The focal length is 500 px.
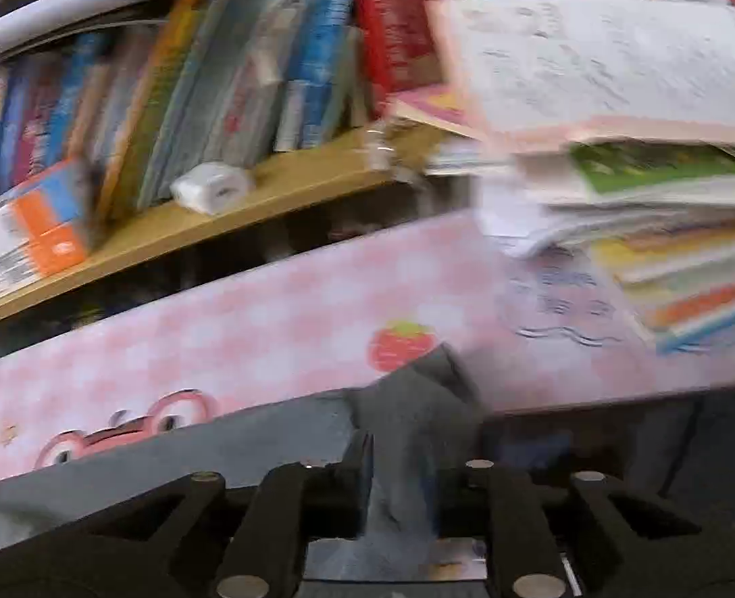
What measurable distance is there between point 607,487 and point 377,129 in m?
0.364

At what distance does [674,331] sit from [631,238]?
0.055 meters

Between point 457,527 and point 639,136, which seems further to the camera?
point 639,136

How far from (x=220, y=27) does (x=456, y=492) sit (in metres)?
0.393

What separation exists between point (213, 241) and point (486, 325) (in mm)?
251

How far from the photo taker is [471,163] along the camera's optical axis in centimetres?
31.5

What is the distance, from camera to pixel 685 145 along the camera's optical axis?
0.216 metres

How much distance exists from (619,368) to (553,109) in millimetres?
138

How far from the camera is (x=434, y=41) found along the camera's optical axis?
1.334 feet

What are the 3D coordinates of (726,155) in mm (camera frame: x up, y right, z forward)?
(79, 188, 209)

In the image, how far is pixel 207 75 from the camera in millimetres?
375

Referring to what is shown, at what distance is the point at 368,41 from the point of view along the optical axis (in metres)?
0.386

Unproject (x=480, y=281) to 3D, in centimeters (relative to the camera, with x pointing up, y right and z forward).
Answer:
(1.2, 7.2, 31.5)

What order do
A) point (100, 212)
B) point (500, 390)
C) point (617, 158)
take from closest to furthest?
point (617, 158), point (500, 390), point (100, 212)

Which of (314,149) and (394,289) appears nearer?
(394,289)

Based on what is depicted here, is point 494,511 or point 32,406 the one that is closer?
point 494,511

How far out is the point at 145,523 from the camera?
6.9 cm

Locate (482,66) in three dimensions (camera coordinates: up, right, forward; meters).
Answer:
(0.143, 0.069, 0.281)

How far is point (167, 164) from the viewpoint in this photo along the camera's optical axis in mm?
409

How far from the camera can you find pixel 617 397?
226mm

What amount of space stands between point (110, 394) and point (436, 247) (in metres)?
0.252

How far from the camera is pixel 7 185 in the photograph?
1.255ft

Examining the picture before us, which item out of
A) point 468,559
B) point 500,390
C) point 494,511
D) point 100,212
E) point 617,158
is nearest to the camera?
point 494,511
